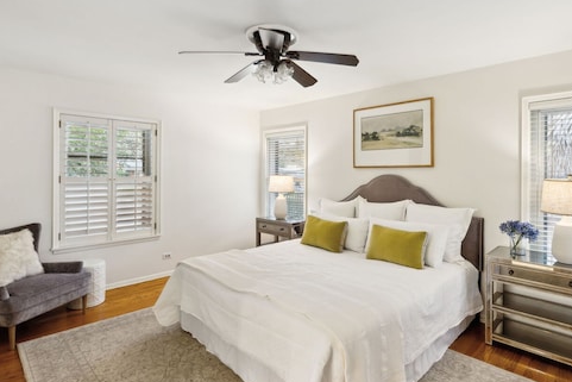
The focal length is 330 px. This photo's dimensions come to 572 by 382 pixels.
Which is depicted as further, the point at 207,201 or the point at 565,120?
the point at 207,201

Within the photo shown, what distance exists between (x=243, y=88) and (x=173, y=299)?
2.58 m

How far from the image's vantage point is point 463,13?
6.73ft

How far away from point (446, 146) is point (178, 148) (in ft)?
11.5

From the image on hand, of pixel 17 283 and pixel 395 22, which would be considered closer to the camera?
pixel 395 22

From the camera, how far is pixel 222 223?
209 inches

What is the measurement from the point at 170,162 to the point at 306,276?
9.69 ft

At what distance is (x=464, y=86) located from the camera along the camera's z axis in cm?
317

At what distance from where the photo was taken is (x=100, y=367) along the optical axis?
8.75 feet

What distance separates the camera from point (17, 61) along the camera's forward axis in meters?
3.47

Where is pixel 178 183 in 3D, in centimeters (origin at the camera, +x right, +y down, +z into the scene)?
(-146, -10, 485)

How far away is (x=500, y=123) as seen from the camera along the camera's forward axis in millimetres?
2918

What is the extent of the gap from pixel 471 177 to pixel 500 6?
5.48 feet

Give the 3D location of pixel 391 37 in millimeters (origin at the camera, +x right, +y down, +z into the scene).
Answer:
(824, -1188, 2478)

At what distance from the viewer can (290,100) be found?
485cm

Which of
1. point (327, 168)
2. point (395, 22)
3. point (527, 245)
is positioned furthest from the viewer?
point (327, 168)

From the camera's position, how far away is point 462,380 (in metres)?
2.24

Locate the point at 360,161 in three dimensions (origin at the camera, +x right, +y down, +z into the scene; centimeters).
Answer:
(97, -38, 417)

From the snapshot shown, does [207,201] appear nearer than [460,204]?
No

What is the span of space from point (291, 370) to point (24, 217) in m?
3.43

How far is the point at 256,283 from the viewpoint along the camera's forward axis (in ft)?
8.05

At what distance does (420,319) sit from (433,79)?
99.3 inches

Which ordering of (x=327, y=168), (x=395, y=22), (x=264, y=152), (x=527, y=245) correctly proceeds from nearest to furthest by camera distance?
1. (x=395, y=22)
2. (x=527, y=245)
3. (x=327, y=168)
4. (x=264, y=152)
